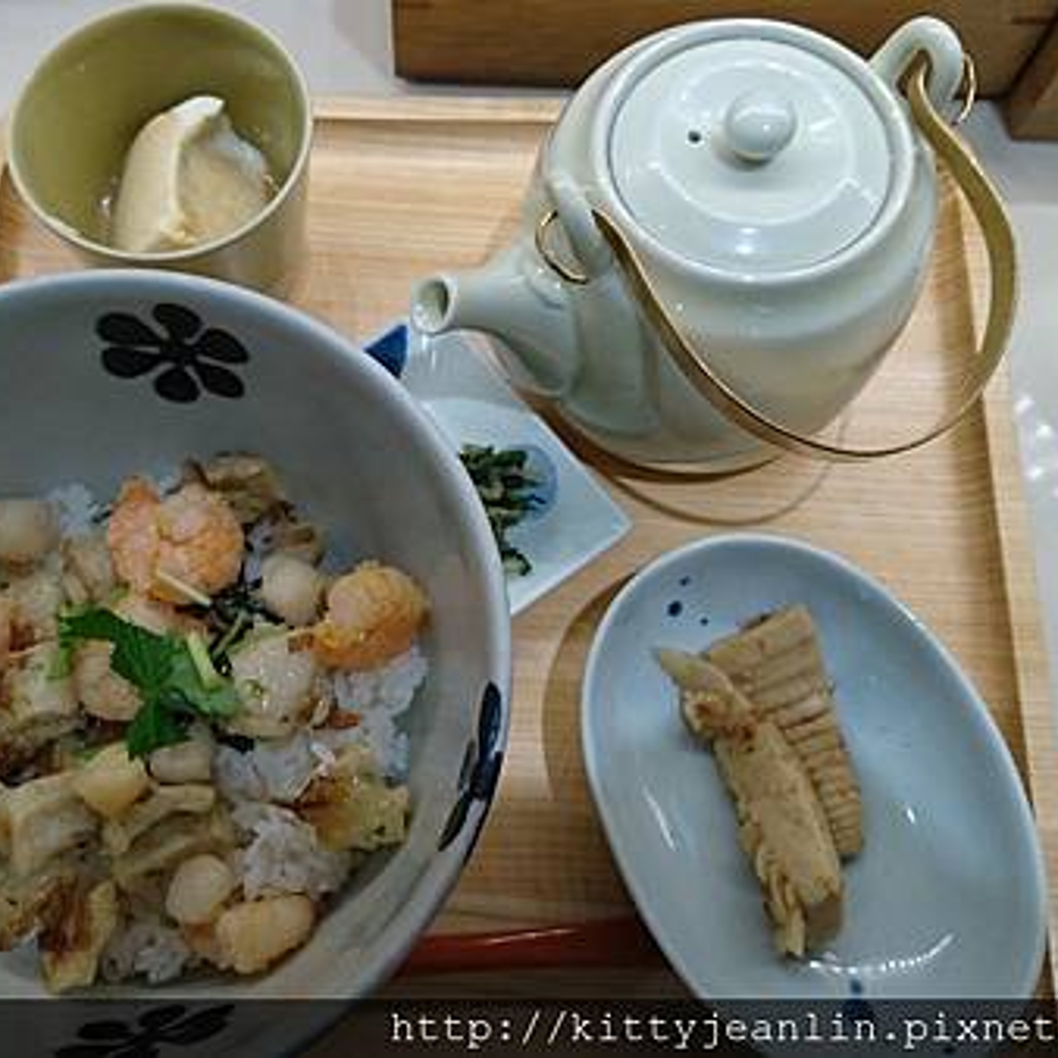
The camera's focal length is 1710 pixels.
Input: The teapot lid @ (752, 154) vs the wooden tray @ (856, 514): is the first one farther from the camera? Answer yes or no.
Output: no
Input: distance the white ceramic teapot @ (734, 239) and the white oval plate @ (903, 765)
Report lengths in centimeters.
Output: Just about 14.4 centimeters.
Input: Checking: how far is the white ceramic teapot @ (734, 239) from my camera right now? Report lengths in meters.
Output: It's about 0.390 meters away.
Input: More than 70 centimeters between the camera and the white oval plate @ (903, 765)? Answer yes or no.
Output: no
